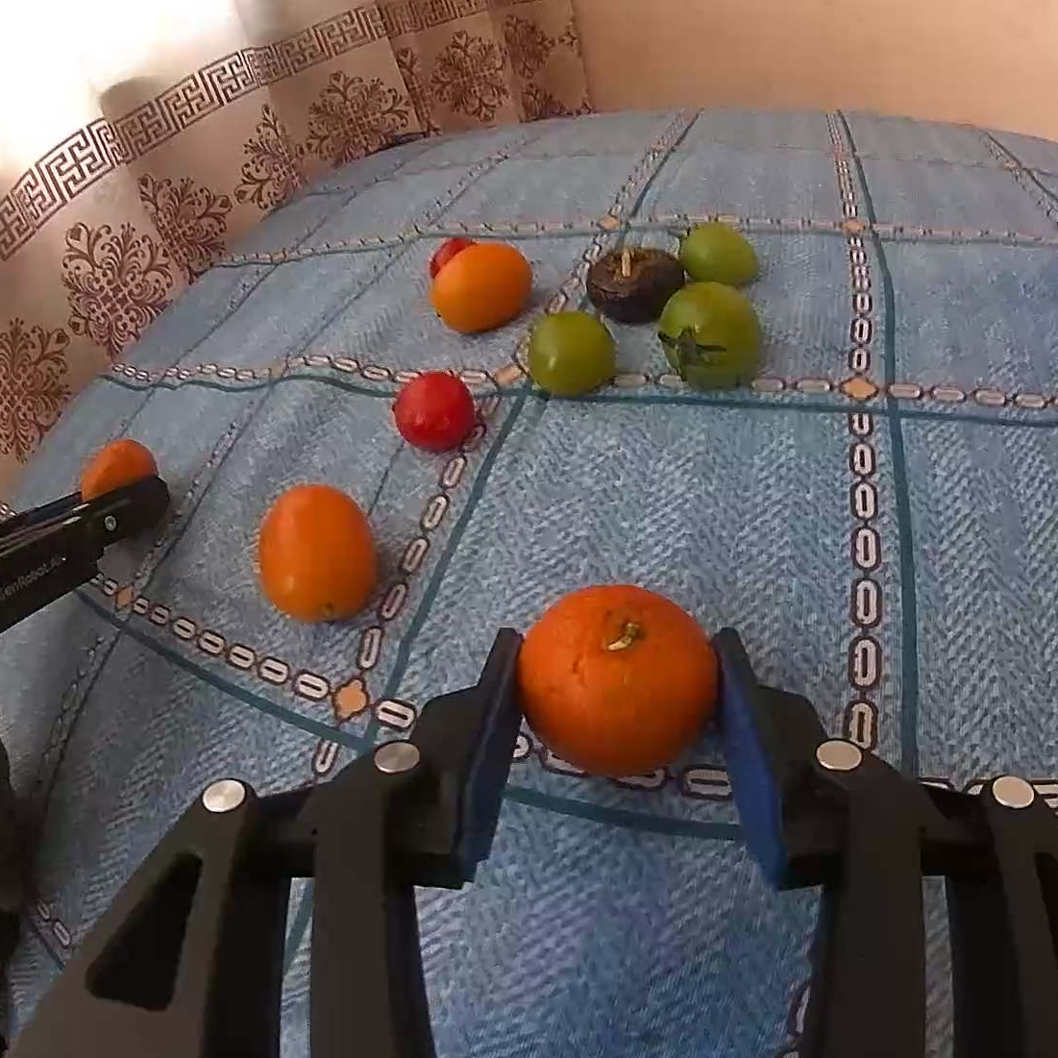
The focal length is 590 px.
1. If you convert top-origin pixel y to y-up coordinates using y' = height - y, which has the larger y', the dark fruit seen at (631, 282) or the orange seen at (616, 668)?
the dark fruit
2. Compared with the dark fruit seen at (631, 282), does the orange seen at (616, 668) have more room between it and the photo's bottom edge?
no
